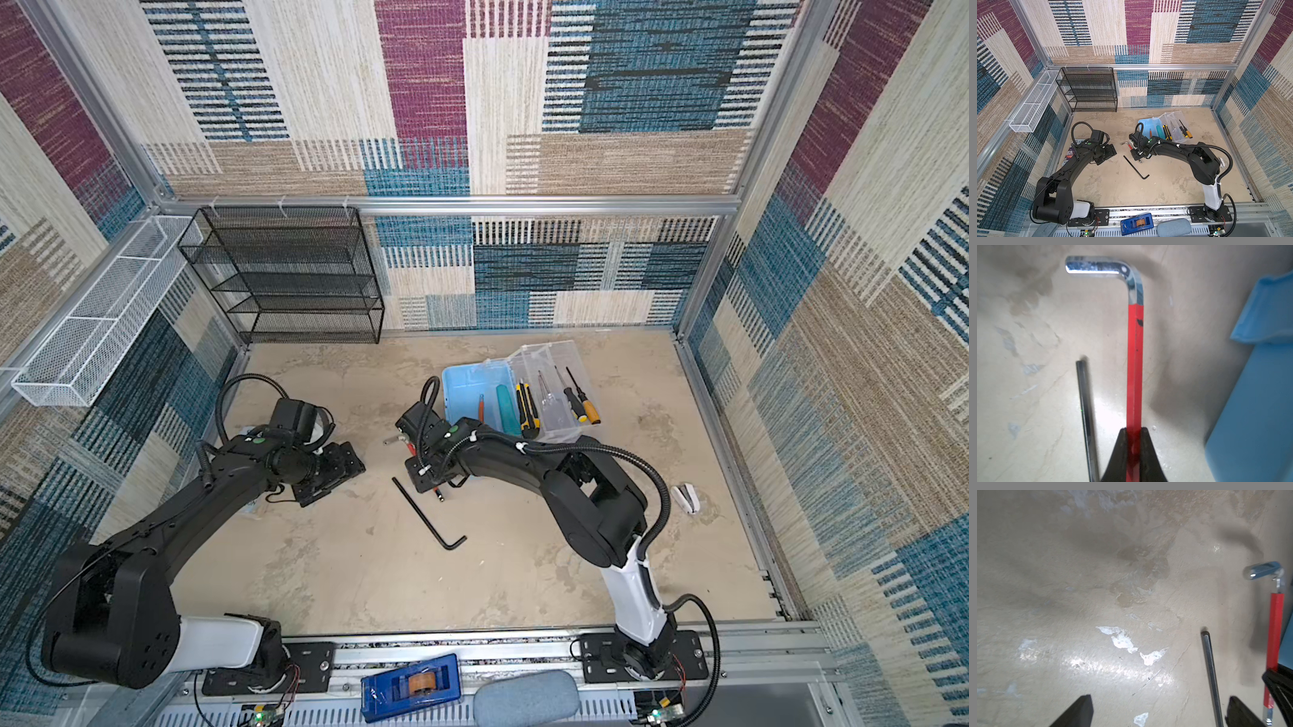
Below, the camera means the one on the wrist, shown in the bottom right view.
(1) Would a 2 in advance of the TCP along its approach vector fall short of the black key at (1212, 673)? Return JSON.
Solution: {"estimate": true}
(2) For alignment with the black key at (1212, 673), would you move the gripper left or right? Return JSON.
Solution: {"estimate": "right"}
